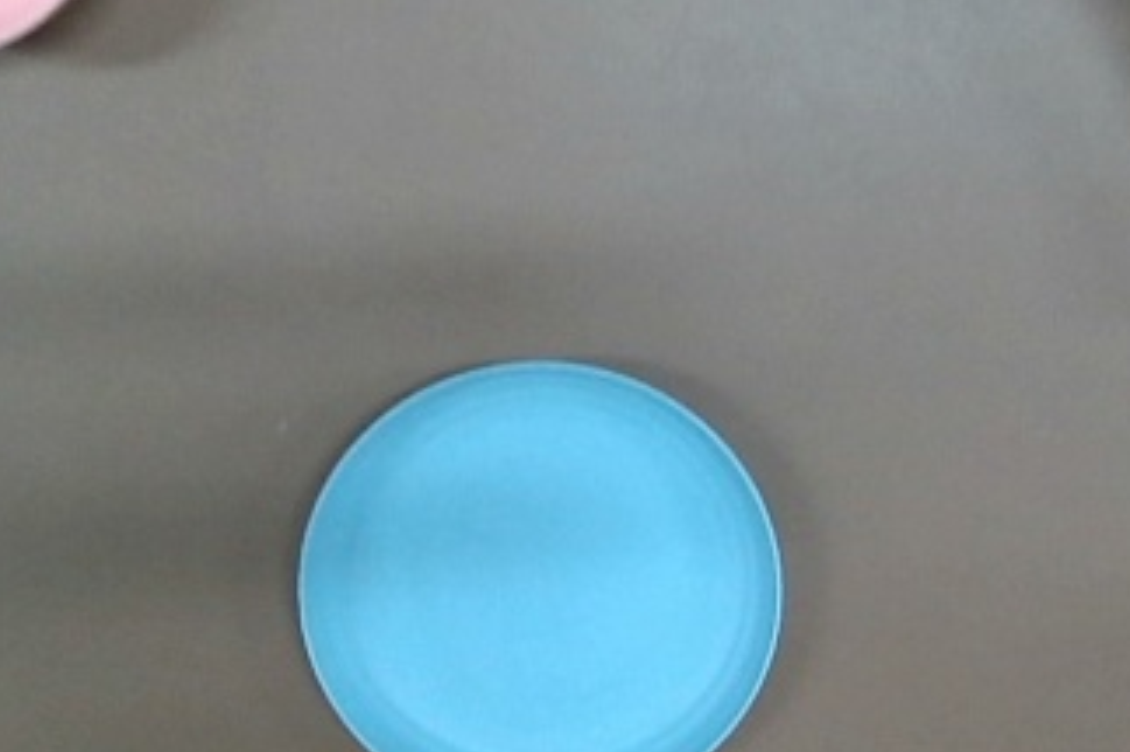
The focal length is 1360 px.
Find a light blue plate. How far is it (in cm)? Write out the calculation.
Pixel: (540, 547)
Edges: (302, 589), (778, 589)
Size in pixels = 778 - 302 = 476 px
Actual size ~ 20.2 cm
Distance from the camera = focal length * actual size / size in pixels = 1360 * 20.2 / 476 = 57.7 cm
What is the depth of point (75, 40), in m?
0.53
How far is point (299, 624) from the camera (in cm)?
58.4
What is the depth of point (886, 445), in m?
0.58
